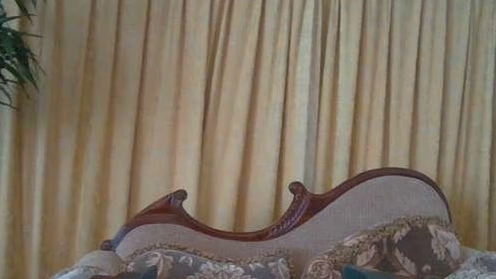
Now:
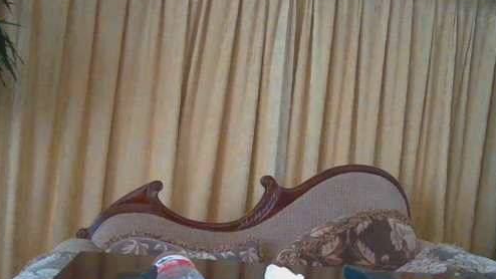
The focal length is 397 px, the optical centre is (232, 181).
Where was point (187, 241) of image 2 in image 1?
[213, 252]
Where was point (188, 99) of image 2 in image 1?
[212, 105]
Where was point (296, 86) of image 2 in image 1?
[324, 87]
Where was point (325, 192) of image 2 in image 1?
[358, 197]
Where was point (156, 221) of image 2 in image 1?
[180, 231]
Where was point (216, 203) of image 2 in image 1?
[243, 211]
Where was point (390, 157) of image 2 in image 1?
[426, 158]
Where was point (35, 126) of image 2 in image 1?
[60, 137]
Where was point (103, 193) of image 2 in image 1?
[129, 203]
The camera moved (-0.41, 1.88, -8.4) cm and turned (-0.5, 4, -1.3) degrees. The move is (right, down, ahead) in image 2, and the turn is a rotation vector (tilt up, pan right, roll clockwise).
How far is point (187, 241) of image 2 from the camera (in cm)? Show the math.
Same point in image 1: (213, 252)
Lens distortion: small
Corrected for the turn = (213, 252) rotated by (0.5, -4, 1.3) degrees = (184, 248)
Shift in y = 248 - 241 = 7 px, too small to triangulate
Depth ~ 182.2 cm
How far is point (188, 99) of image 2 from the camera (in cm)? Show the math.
Same point in image 1: (212, 105)
Lens distortion: small
Corrected for the turn = (212, 105) rotated by (0.5, -4, 1.3) degrees = (186, 100)
Shift in x = 186 - 188 = -2 px, too small to triangulate
Depth ~ 247.9 cm
